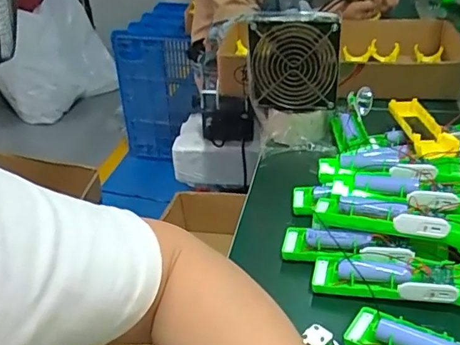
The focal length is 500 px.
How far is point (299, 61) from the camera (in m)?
0.670
